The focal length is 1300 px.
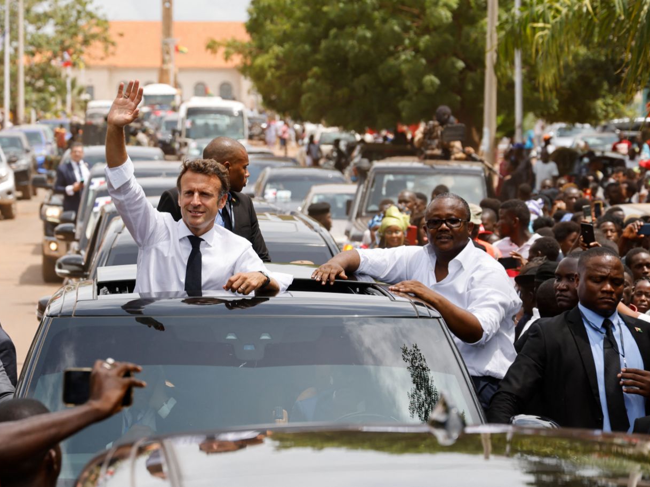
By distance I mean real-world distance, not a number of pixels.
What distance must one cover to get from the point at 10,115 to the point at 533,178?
154 feet

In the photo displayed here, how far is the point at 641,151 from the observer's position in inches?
1112

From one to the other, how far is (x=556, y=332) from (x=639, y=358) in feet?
1.17

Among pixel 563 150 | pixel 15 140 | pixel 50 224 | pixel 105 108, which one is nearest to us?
pixel 50 224

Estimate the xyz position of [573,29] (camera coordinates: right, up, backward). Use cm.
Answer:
(207, 179, -1093)

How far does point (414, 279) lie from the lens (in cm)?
586

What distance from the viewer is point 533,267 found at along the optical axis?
7.87 m

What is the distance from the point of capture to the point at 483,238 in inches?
397

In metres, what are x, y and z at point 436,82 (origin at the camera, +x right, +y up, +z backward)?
(2.35, 3.38, -27.39)

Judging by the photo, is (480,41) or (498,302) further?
(480,41)

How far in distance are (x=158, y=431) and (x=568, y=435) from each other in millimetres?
1646

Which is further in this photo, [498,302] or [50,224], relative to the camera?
[50,224]

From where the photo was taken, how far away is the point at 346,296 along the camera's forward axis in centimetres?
480

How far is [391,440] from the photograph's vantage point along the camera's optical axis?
9.52ft

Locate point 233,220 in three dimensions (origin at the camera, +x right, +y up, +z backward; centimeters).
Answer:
(-45, 11, -643)

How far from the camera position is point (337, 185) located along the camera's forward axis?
17558 millimetres

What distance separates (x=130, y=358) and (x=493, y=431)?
5.73 feet

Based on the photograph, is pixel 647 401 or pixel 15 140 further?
pixel 15 140

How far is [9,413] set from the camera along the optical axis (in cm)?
343

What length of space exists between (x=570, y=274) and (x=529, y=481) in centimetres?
387

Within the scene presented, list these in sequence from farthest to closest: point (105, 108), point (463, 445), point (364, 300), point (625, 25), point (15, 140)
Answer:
point (105, 108), point (15, 140), point (625, 25), point (364, 300), point (463, 445)

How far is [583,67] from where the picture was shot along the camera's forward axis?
1137 inches

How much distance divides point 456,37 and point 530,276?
21.3 meters
